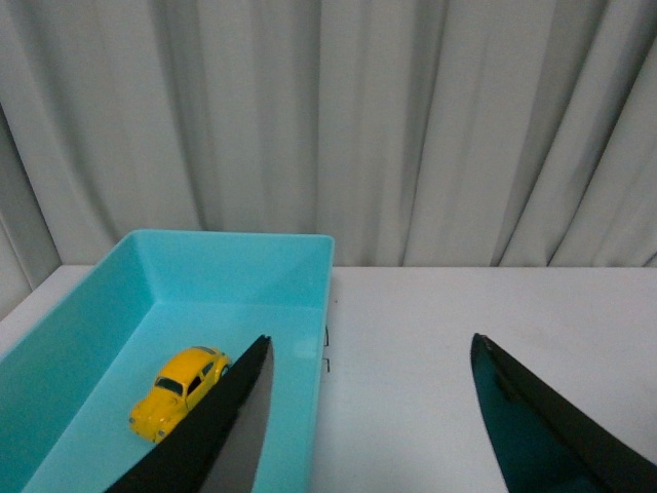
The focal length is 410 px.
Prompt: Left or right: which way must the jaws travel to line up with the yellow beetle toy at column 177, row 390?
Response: Left

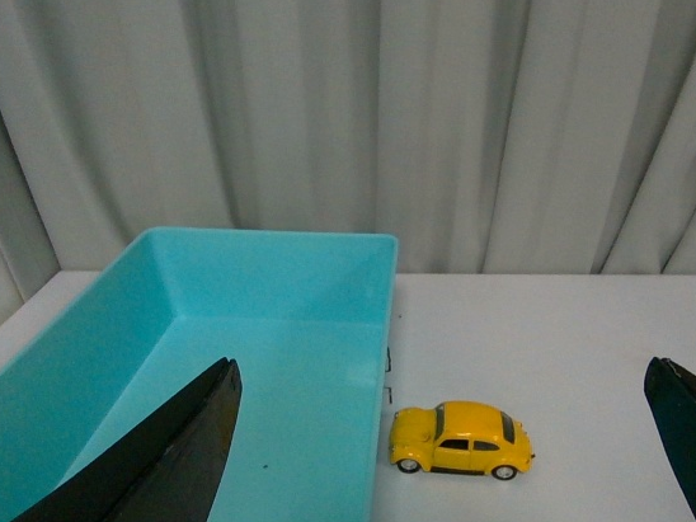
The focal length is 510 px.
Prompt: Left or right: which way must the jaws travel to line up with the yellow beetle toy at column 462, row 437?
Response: Right

